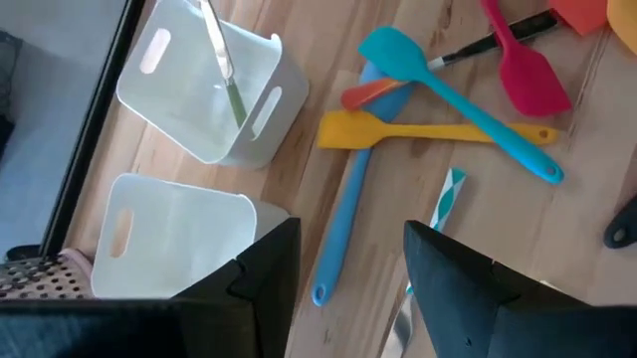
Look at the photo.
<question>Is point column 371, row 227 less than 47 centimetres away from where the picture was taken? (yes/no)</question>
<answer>yes</answer>
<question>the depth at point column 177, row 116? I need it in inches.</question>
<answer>16.8 inches</answer>
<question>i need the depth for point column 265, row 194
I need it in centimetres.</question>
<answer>37.0 centimetres</answer>
